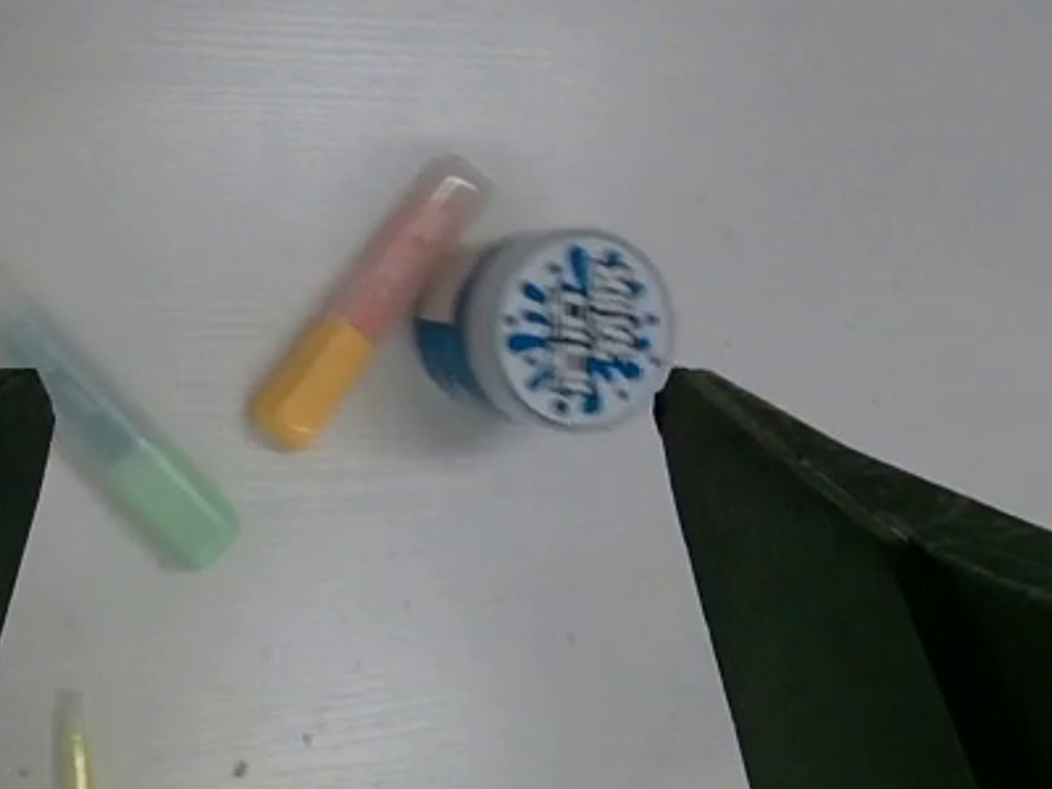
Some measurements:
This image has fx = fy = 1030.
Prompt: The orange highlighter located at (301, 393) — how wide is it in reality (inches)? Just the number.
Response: 1

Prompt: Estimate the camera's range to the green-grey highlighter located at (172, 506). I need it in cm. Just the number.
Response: 33

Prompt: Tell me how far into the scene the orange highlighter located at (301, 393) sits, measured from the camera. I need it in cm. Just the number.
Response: 35

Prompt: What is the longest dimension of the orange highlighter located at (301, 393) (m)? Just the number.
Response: 0.12

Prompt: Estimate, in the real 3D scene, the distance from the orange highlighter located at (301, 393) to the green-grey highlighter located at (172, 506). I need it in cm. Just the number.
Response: 6

